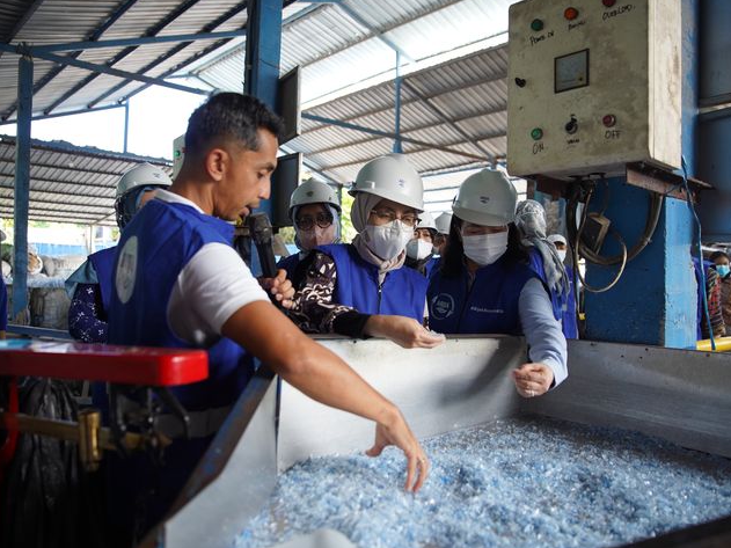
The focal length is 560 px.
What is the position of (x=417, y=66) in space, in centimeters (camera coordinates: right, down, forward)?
(111, -439, 1178)

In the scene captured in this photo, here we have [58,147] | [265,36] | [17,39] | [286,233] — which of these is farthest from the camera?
[286,233]

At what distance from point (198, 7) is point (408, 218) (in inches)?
295

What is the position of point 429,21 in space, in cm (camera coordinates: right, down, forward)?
(120, -476, 1050)

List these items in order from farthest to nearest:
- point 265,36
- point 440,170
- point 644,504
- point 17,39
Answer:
point 440,170, point 17,39, point 265,36, point 644,504

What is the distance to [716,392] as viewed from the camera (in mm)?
1799

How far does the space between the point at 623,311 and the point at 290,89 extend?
9.14ft

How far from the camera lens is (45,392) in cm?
124

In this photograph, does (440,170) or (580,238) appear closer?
(580,238)

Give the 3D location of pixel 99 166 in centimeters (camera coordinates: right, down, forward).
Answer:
(-624, -253, 1318)

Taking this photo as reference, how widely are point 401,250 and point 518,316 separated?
0.55 metres

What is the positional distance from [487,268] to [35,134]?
1653 cm

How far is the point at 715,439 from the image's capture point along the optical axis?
1.78 m

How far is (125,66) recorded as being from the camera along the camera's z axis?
36.5ft

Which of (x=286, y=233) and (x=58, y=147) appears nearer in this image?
(x=58, y=147)

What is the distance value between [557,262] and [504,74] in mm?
8858

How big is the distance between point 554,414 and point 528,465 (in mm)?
676

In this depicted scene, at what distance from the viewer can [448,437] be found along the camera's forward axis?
189 centimetres

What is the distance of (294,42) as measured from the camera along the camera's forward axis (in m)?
12.3

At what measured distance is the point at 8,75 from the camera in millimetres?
10135

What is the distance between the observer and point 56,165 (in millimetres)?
12886

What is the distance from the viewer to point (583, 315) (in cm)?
265

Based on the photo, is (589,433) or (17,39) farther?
(17,39)
